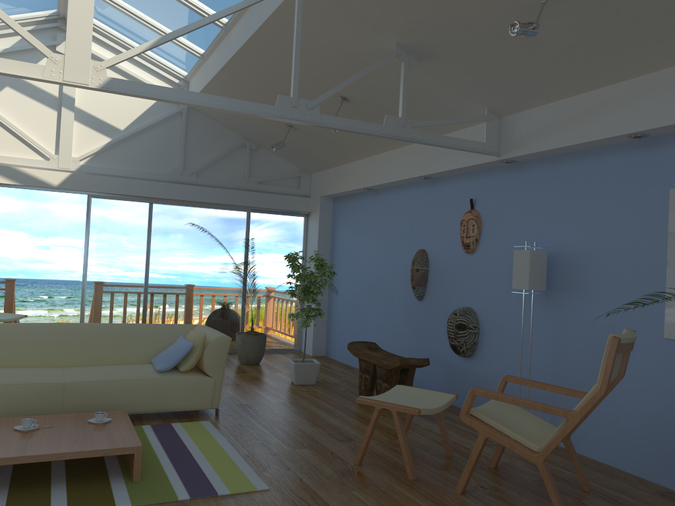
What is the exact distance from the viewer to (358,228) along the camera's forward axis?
7415mm

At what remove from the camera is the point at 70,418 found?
12.0ft

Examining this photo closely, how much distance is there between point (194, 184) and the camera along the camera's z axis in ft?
25.3

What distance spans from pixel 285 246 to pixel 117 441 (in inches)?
203

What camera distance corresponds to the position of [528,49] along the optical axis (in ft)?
12.7

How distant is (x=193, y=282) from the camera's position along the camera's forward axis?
7679mm

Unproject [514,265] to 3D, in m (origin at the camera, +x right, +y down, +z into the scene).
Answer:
(1.37, 0.10, 4.53)

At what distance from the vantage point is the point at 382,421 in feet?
15.7

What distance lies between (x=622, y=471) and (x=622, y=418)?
1.13ft

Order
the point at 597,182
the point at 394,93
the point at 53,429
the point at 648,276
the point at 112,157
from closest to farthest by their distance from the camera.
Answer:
the point at 53,429
the point at 648,276
the point at 597,182
the point at 394,93
the point at 112,157

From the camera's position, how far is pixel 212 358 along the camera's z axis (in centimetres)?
465

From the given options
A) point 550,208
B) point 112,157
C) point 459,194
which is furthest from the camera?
point 112,157

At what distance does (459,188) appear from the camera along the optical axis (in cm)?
561

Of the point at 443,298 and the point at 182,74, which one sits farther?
the point at 182,74

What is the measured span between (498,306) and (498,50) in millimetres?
2129

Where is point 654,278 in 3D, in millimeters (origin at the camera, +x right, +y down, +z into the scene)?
(2032, 162, 3743)

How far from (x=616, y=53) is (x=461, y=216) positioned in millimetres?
2236

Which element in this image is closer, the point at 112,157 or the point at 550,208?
the point at 550,208

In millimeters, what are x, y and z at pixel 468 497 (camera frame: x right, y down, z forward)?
(731, 1369, 3267)

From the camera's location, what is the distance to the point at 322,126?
4.10 m

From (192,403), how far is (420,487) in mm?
1999

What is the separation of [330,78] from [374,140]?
1156 millimetres

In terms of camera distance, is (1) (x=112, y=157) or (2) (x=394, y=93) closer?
(2) (x=394, y=93)
